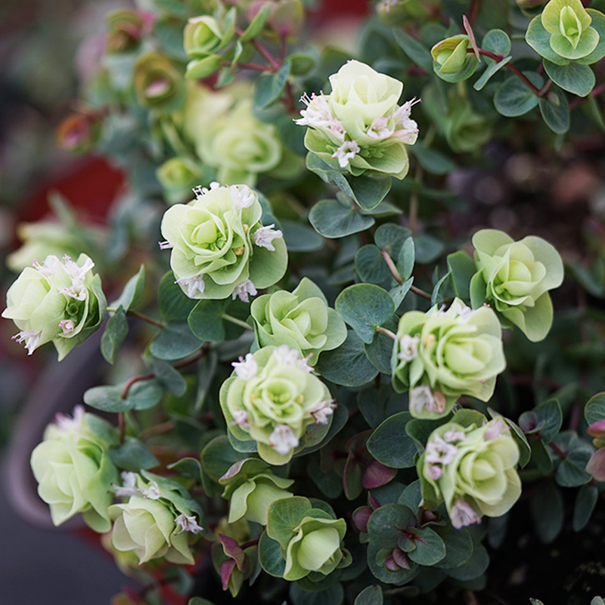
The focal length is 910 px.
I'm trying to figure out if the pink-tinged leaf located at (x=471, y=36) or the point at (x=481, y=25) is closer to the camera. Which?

The pink-tinged leaf located at (x=471, y=36)

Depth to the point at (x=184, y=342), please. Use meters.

Around 0.246 m

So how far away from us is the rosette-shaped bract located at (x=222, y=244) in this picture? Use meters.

Around 0.218 m

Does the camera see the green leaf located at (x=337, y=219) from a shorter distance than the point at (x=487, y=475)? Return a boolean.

False

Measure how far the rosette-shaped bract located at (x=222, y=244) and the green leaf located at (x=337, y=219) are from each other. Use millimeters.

Around 37 mm

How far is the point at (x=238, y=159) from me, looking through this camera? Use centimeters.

Around 27.9 cm

